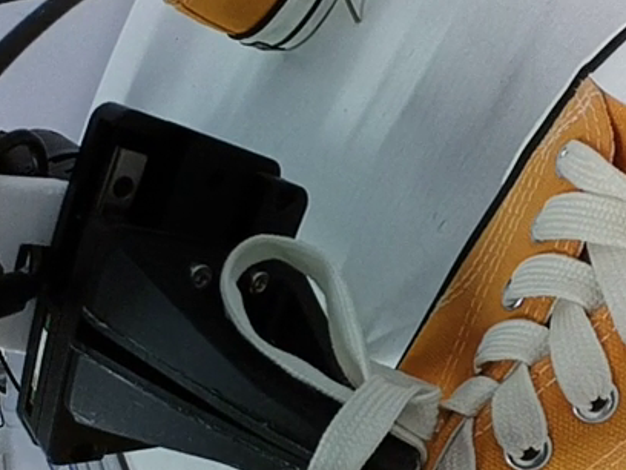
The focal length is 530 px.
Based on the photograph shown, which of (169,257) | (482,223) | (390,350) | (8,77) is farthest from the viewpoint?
(8,77)

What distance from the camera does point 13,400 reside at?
0.664 meters

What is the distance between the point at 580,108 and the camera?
11.5 cm

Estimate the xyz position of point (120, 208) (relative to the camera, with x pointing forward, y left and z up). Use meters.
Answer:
(0.134, 0.051, 0.007)

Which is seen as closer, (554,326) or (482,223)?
(554,326)

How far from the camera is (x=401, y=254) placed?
199mm

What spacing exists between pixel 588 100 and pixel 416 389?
0.079 metres

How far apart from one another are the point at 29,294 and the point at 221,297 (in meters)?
0.057

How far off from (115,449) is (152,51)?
1.318ft

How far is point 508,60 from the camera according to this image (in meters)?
0.175

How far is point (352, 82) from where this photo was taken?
0.777ft

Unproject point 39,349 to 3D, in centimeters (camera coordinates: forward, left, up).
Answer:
(13.2, 7.7, -3.1)

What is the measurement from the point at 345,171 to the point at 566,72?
10.4 cm

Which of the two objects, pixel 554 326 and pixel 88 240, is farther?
pixel 88 240

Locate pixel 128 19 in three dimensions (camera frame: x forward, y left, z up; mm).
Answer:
(549, 213, 247)

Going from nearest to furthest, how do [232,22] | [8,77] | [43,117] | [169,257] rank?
[169,257], [232,22], [8,77], [43,117]

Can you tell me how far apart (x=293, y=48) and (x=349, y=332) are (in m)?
0.200

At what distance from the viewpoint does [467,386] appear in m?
0.107

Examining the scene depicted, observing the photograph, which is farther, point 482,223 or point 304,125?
point 304,125

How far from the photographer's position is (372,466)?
96 millimetres

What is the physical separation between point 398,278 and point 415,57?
0.092 meters

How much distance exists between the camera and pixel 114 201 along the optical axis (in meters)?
0.132

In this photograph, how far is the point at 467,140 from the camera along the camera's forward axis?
18.4 centimetres
